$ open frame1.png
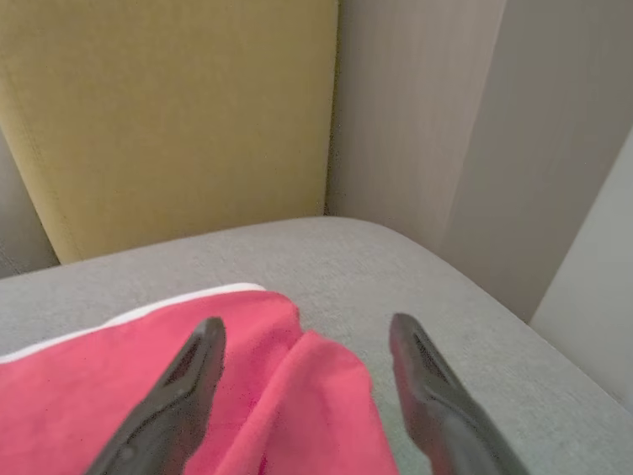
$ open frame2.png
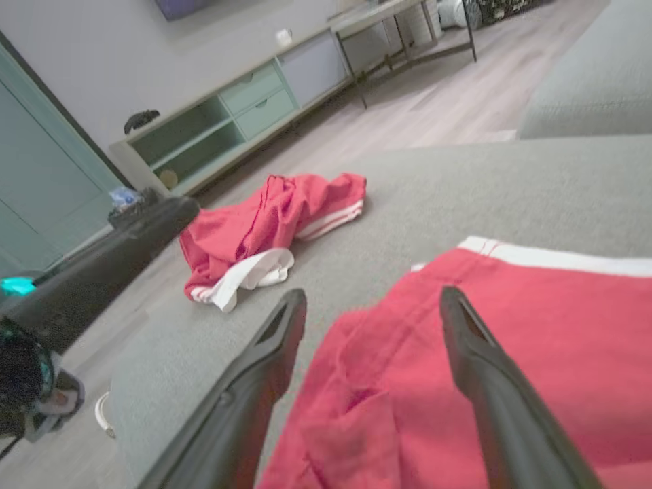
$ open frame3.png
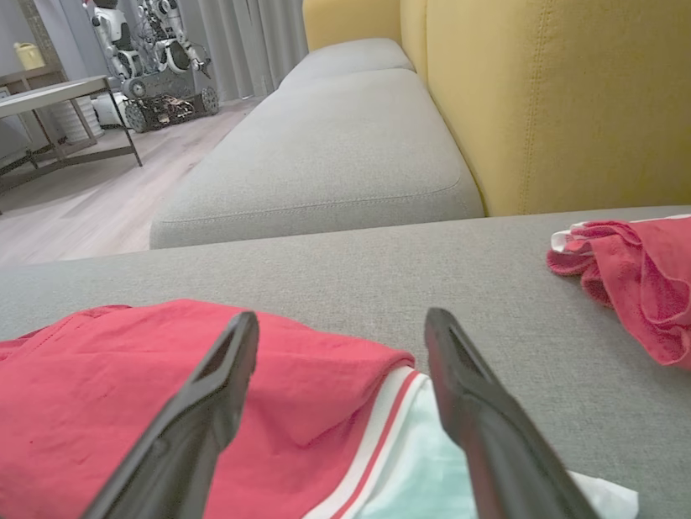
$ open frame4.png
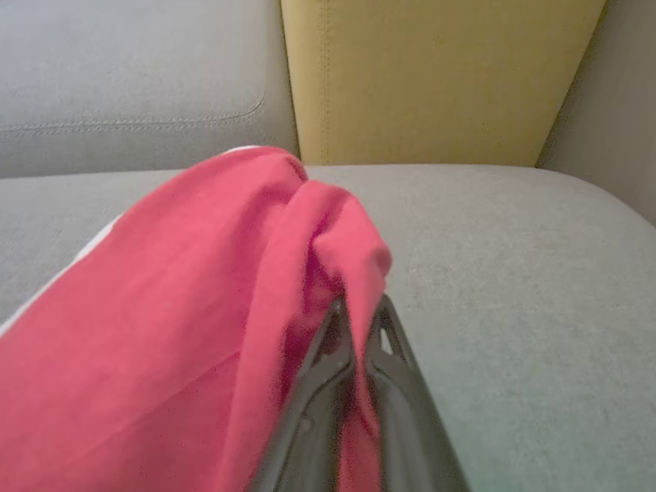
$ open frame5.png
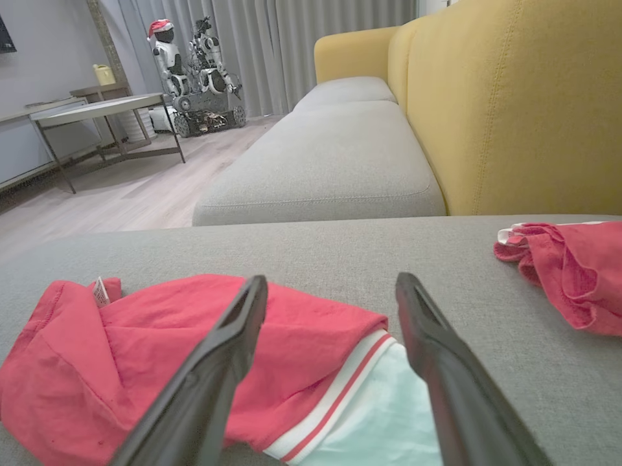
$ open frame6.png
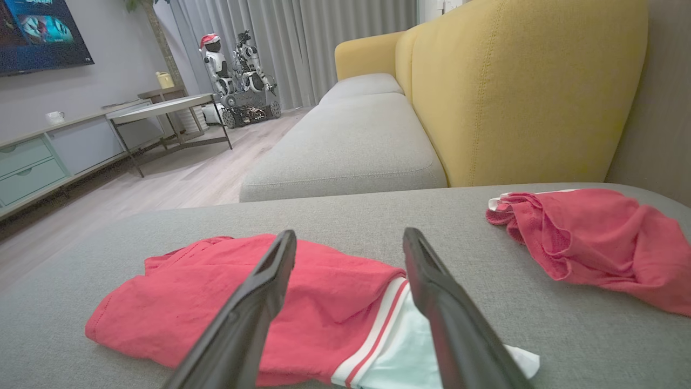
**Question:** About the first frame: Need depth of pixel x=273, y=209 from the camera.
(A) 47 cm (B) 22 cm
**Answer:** A

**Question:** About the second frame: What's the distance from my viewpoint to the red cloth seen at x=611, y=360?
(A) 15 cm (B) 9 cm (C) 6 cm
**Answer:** B

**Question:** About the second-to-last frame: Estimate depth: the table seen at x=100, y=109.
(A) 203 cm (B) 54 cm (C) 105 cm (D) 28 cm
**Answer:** A

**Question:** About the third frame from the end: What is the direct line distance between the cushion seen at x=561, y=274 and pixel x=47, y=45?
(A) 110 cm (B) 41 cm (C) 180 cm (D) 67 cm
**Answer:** D

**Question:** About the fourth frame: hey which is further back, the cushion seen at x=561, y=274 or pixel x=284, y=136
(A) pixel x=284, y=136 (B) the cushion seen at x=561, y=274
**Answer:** A

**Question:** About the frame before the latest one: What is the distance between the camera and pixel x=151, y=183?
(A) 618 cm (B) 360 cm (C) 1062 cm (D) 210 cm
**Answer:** D

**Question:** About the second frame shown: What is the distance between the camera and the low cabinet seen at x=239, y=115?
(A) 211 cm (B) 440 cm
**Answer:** A

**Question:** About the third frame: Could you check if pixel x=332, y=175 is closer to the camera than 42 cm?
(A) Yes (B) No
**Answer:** B

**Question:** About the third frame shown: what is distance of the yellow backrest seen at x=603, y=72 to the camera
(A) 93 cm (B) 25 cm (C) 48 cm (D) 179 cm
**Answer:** C

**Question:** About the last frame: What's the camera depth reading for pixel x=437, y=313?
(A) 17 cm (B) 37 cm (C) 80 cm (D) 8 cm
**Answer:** D

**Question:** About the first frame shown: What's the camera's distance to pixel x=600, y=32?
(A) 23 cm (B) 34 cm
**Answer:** B

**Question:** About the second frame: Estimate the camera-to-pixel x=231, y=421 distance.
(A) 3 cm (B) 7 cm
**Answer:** B

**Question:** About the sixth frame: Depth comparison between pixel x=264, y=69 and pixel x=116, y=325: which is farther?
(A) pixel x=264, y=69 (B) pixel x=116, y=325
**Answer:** A

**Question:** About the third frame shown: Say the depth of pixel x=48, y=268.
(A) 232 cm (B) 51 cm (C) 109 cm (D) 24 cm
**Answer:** B

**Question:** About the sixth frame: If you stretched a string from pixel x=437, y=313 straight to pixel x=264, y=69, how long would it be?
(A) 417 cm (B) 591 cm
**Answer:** A

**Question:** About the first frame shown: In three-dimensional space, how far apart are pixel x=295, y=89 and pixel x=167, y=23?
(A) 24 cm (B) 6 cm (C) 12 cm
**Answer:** C

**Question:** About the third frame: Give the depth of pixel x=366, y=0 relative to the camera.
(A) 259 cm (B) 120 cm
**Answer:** A

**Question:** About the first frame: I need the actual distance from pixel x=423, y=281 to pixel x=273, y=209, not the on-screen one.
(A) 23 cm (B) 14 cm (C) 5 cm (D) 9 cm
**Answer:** A

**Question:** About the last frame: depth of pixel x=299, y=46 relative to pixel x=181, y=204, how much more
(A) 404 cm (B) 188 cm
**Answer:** B

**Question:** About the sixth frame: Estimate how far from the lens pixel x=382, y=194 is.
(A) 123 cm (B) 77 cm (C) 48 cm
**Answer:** C

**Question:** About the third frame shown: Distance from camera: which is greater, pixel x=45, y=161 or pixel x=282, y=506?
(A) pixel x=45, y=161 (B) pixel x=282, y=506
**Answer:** A

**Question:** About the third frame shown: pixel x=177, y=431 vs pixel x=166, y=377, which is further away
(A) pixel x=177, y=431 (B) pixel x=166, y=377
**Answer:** B

